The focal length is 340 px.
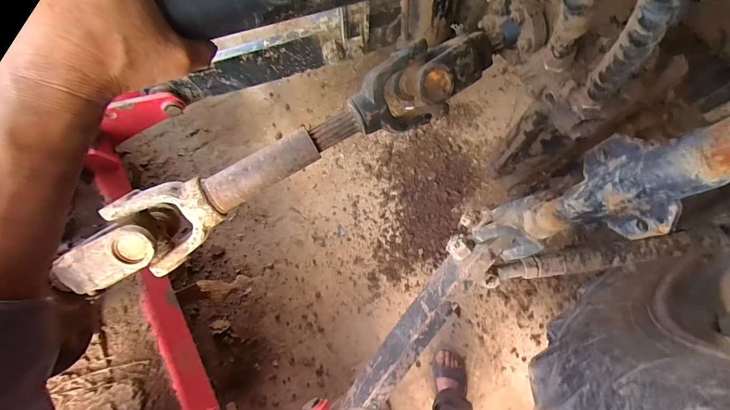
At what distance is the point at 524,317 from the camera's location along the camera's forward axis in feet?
4.12

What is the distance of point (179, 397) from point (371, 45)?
966 millimetres

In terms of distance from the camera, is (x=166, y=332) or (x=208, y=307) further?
(x=208, y=307)

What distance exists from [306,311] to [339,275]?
18.4 cm

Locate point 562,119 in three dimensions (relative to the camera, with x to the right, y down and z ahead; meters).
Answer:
(0.254, -0.111, 0.437)

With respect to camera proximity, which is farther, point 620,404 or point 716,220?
point 716,220

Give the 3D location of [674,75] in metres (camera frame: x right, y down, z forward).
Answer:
(0.386, -0.161, 0.422)

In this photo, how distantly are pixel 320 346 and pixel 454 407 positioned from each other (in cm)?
50.5

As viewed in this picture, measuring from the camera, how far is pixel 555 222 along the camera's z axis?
1.631ft

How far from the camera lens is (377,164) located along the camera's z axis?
144.7 centimetres

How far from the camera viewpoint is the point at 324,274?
1336 millimetres

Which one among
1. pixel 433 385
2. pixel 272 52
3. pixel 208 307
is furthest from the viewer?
pixel 208 307

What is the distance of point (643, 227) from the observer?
1.209 ft

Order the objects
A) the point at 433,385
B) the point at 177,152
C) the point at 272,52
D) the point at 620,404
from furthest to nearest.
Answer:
the point at 177,152, the point at 433,385, the point at 272,52, the point at 620,404

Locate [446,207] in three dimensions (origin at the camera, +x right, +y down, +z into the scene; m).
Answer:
(0.328, 0.010, 1.361)

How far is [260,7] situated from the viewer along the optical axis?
286mm

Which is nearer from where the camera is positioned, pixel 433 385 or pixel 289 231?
pixel 433 385

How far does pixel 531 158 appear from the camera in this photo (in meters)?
0.66

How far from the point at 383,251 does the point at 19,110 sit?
1.20 m

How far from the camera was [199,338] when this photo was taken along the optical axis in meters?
1.30

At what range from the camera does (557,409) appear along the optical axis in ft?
2.05

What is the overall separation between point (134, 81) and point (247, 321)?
48.30 inches

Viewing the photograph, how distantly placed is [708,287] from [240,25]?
1247 mm
